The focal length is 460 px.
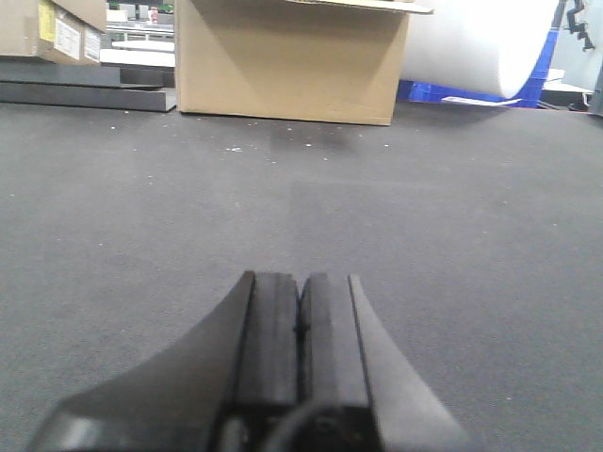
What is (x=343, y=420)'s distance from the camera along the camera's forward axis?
0.228 feet

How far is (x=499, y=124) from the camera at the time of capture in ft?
3.528

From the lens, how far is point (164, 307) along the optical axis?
13.61 inches

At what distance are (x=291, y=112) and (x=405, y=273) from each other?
1.955 ft

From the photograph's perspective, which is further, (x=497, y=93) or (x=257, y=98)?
(x=497, y=93)

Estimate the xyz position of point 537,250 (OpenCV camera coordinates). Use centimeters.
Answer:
(25.4, 4.6, 48.1)

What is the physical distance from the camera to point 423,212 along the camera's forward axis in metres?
0.556

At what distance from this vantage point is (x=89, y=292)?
0.356 metres

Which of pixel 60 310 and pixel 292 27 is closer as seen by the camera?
pixel 60 310

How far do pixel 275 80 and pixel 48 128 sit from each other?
41.4 centimetres

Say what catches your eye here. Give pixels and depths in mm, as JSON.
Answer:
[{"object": "cardboard carton", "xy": [38, 32], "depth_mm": 857}, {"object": "white label", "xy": [67, 38], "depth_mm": 957}]

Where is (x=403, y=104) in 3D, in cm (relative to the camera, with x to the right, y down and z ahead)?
(30.1, -26.7, 123.6)

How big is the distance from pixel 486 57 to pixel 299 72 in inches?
17.31

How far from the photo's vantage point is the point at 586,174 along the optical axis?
746 millimetres

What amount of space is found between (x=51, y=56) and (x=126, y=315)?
756mm

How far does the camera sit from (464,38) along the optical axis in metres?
1.045

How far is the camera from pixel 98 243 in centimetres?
42.8

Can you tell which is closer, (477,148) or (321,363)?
(321,363)
